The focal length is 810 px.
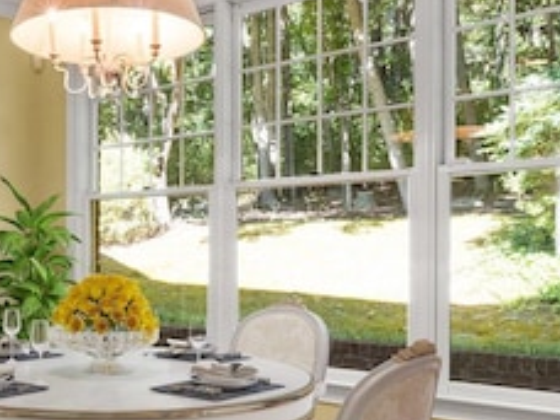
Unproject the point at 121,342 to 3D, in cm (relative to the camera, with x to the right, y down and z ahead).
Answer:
(-47, 40, 236)

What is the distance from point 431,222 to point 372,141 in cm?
50

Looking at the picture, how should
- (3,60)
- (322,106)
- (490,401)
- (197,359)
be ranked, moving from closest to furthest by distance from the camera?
(197,359) < (490,401) < (322,106) < (3,60)

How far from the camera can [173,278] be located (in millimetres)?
4698

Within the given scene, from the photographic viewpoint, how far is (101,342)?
2.34 metres

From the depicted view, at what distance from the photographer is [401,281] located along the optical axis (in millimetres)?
3944

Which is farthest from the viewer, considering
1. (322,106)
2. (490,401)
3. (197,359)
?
(322,106)

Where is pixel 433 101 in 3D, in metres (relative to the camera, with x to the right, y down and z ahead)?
(0.63, -0.46, 3.83)

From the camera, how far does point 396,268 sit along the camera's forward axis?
397 centimetres

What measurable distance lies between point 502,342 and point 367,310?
0.63 m

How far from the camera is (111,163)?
195 inches

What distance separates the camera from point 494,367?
372 cm

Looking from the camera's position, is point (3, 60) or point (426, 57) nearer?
point (426, 57)

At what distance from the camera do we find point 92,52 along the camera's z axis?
2823 millimetres

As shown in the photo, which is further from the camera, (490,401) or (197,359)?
(490,401)

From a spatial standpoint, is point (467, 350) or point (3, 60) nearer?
point (467, 350)

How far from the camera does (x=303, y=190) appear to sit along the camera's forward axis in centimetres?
426

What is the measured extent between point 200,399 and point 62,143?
11.1ft

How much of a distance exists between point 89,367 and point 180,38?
121cm

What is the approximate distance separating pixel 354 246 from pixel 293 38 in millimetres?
1123

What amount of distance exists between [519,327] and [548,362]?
17 cm

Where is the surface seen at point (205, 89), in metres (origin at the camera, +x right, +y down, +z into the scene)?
(-0.44, -0.67, 4.62)

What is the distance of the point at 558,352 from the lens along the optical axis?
361 cm
